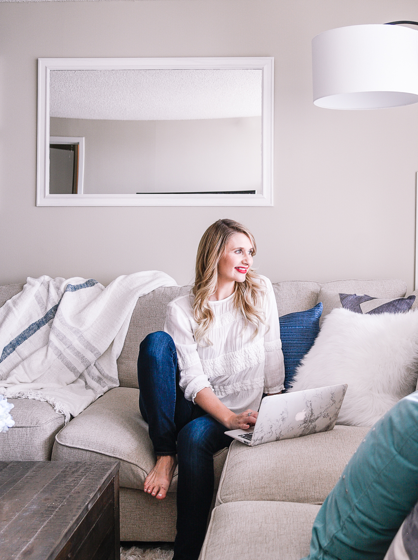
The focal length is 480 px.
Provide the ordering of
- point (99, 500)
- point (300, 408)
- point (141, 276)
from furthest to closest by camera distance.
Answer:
point (141, 276) → point (300, 408) → point (99, 500)

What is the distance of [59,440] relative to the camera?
5.16ft

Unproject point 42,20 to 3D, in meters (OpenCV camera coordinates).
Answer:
(-0.92, -1.43, 2.65)

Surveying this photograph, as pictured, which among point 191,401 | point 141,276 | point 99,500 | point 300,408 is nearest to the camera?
point 99,500

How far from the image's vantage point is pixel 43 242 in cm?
269

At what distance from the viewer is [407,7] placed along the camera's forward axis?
2.53 m

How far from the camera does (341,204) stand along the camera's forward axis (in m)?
2.58

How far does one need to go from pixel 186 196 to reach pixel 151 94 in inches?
23.5

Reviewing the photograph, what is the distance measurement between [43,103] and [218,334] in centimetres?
178

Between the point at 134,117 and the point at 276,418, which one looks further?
the point at 134,117

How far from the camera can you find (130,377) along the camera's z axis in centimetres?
220

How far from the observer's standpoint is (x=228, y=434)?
1479 mm

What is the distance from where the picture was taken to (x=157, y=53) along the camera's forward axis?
262cm

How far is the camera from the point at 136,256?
105 inches

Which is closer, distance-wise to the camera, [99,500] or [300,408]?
[99,500]

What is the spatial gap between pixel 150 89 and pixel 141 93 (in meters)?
0.06

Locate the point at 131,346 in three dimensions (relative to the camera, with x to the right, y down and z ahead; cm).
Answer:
(-36, 31, 221)

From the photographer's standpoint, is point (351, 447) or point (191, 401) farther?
point (191, 401)

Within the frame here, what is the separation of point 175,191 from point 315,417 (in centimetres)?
160

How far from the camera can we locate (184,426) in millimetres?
1589

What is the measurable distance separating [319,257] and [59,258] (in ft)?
4.74

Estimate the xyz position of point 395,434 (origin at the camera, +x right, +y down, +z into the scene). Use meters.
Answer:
(0.24, 0.20, 0.61)

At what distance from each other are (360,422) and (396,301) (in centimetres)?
59
